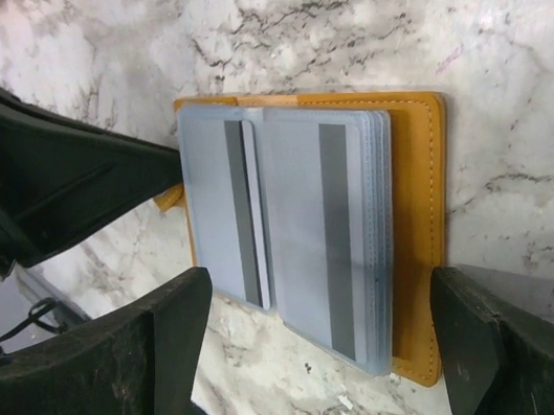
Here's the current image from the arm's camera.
Query: Which one's further back, the spot at <208, 298> or the spot at <21, 171>?
Result: That's the spot at <21, 171>.
Query: In this picture, how far from the camera is the spot at <90, 319>?
Result: Its depth is about 499 mm.
Query: farther from camera: the spot at <168, 114> or the spot at <493, 366>?
Result: the spot at <168, 114>
Query: Depth estimate for the spot at <335, 0>, please.
Result: It's 154 mm away.
